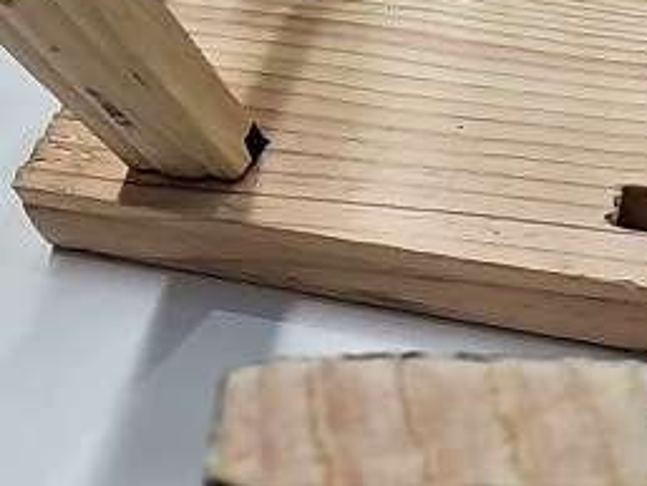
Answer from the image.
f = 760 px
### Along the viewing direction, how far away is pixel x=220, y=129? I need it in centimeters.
19.4 centimeters

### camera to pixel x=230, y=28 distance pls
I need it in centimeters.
23.7 centimeters

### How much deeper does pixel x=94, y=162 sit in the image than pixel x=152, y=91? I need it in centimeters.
3.1 centimeters

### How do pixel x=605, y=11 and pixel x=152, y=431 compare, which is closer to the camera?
Pixel x=152, y=431

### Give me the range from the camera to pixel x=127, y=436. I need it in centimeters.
18.6 centimeters

